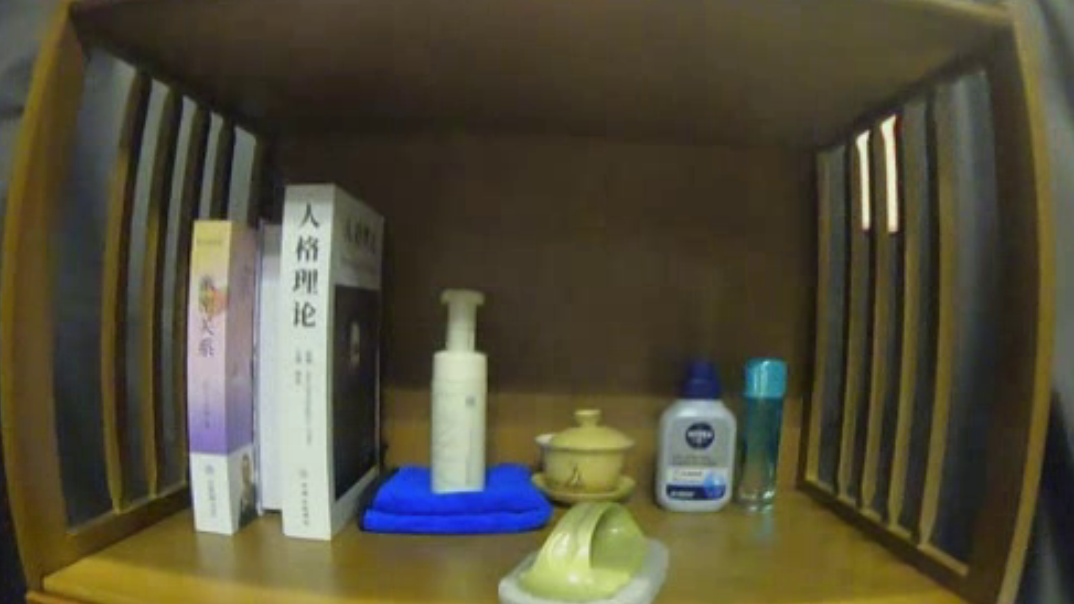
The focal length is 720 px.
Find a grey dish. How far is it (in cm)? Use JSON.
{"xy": [587, 583], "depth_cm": 33.6}
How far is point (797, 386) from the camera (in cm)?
67.7
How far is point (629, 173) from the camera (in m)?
0.658
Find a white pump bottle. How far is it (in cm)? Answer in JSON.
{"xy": [459, 393], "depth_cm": 55.6}
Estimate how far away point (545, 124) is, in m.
0.605
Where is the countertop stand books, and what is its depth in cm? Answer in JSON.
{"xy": [303, 356], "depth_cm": 45.1}
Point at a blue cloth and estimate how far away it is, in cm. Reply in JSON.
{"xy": [468, 512], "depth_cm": 50.5}
